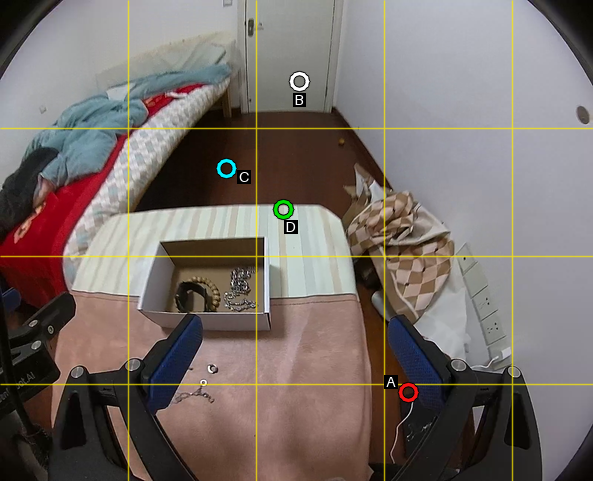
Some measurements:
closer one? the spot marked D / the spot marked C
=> Between the spot marked D and the spot marked C, the one closer to the camera is the spot marked D.
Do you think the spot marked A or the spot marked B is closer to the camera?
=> Looking at the spot marked A and the spot marked B, what sits nearer the lens is the spot marked A.
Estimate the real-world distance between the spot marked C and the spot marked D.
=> The spot marked D lies at a distance from the spot marked C of about 105.4 cm.
